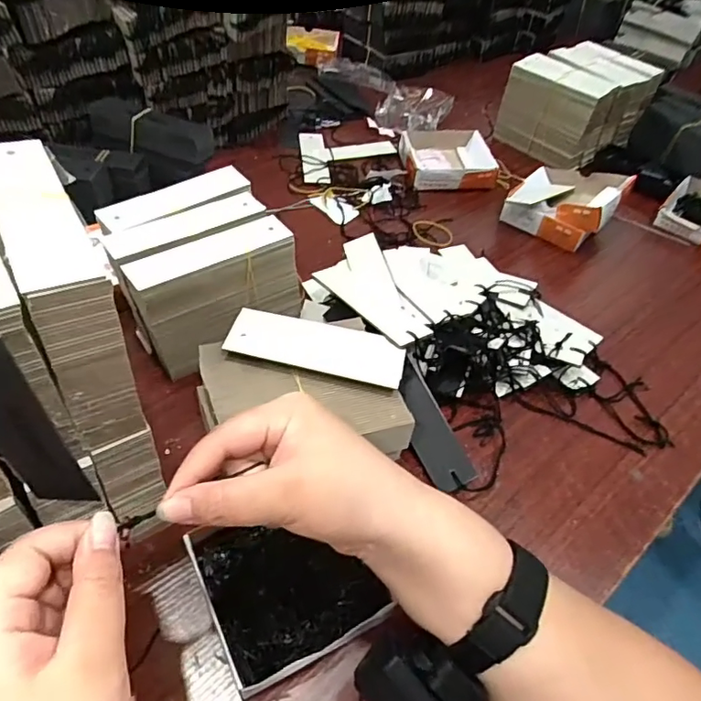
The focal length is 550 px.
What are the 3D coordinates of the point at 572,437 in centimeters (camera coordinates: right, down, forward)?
(18.5, 7.3, 45.5)

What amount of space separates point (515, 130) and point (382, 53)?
10.85 inches

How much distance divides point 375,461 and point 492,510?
171 mm

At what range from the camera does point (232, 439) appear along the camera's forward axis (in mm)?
268

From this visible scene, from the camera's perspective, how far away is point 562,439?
45.3cm

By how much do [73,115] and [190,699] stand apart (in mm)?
568

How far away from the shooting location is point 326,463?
0.257 m

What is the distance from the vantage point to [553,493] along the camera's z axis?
0.423 m

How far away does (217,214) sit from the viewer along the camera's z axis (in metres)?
0.446

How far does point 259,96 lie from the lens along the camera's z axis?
0.723 meters

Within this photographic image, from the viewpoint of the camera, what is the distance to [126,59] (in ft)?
1.923

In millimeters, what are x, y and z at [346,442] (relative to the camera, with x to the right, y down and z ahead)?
(-2, 46, 271)

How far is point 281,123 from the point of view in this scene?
31.21 inches

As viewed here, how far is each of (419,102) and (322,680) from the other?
30.81 inches

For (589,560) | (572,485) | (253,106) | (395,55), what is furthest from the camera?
(395,55)

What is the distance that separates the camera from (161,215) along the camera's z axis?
0.440 metres

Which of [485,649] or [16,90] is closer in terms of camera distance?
[485,649]

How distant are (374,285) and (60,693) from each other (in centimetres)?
36.2

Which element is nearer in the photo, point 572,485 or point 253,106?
point 572,485

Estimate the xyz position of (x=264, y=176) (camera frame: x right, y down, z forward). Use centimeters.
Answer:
(-11.0, -22.3, 69.7)

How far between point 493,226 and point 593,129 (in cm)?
23.5

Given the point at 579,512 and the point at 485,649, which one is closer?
the point at 485,649

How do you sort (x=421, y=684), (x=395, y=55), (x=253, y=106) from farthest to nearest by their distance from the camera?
(x=395, y=55) → (x=253, y=106) → (x=421, y=684)
